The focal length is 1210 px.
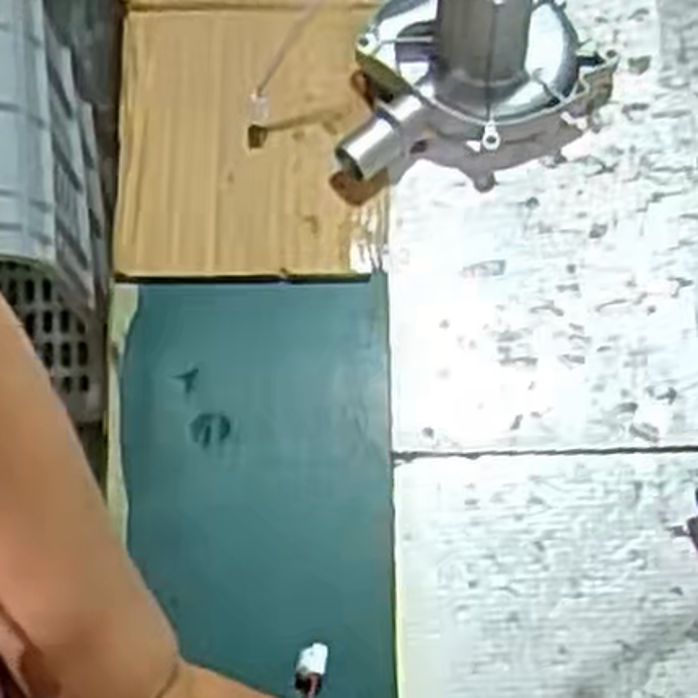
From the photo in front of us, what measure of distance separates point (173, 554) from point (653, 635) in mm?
235

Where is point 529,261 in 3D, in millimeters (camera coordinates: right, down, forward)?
(98, -47, 650)

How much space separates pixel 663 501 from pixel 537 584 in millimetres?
77

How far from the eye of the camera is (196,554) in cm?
59.1

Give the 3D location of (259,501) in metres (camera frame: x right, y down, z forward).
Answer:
(-0.044, 0.076, 0.598)

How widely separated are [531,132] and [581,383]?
0.152 meters

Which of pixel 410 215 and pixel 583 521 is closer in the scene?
pixel 583 521

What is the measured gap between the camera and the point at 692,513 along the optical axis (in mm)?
580

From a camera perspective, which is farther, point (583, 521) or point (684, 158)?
point (684, 158)

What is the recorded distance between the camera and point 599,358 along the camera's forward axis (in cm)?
62.3

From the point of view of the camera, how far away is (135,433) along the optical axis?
2.055 ft

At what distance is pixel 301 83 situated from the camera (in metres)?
0.702

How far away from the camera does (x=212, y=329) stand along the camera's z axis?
63.8cm

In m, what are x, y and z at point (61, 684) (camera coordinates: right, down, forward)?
(-0.099, 0.116, 0.419)

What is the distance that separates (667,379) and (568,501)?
0.086 metres

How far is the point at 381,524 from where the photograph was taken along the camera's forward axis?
584mm

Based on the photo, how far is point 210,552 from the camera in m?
0.590

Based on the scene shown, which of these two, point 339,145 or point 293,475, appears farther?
point 339,145

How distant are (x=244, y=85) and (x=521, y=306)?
8.14 inches

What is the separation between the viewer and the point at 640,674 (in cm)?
54.4

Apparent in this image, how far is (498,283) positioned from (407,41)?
153 mm
